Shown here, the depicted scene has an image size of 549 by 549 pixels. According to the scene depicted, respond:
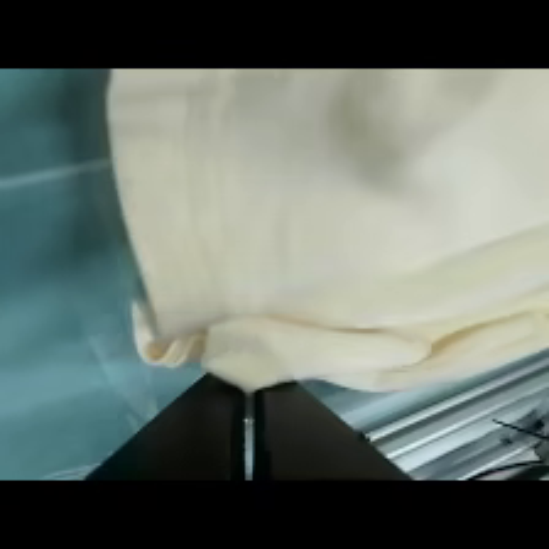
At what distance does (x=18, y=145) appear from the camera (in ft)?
0.321

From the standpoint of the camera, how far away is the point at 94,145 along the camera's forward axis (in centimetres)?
10.4

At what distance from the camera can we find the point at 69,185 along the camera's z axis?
0.353ft

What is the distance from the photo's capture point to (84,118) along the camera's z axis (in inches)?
3.90

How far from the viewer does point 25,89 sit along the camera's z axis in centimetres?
9.1

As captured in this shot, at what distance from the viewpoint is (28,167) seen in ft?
0.334

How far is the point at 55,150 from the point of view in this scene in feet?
0.332

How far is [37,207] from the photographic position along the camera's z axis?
10.8cm

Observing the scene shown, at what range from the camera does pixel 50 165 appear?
10.3cm
